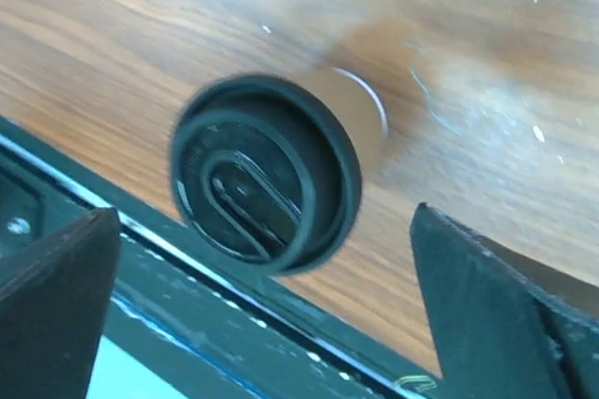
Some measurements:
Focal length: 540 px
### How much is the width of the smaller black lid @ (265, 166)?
around 8.1 centimeters

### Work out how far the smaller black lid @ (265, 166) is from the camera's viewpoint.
around 20.8 centimeters

